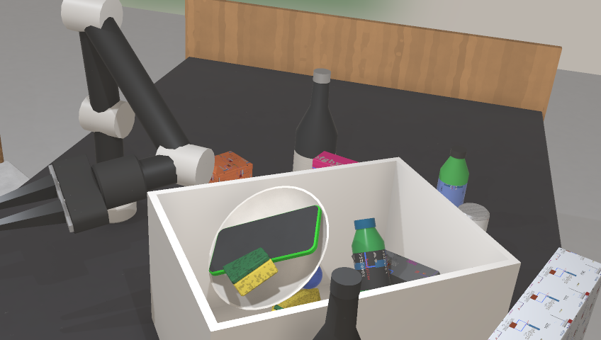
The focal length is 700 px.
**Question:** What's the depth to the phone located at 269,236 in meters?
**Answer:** Maybe 0.910m.

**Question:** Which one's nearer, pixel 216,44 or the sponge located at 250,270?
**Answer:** The sponge located at 250,270 is closest.

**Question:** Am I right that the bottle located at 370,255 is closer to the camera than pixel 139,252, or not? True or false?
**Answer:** true

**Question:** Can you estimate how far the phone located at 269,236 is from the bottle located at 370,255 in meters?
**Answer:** I'd say 0.150m.

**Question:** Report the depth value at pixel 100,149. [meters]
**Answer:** 1.227m or so.

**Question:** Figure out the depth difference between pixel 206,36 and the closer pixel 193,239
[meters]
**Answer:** Pixel 206,36 is farther by 1.067m.

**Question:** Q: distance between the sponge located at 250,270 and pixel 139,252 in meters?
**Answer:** Roughly 0.403m in a straight line.

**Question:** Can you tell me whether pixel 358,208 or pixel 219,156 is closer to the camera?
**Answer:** Pixel 358,208 is nearer the lens.

